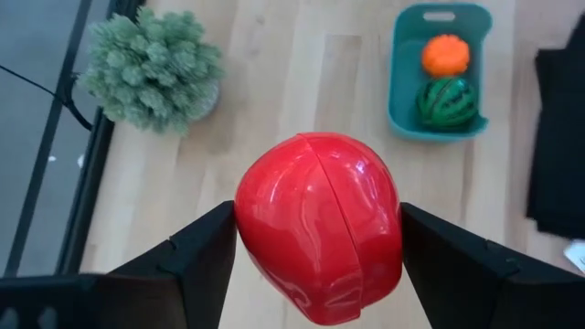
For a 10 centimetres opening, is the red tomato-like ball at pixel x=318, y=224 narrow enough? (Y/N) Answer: Y
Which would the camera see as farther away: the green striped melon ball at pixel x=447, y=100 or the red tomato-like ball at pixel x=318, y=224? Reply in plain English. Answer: Of the green striped melon ball at pixel x=447, y=100 and the red tomato-like ball at pixel x=318, y=224, the camera is farther from the green striped melon ball.
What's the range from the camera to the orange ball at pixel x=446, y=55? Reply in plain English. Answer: The orange ball at pixel x=446, y=55 has a depth from the camera of 34.1 centimetres.
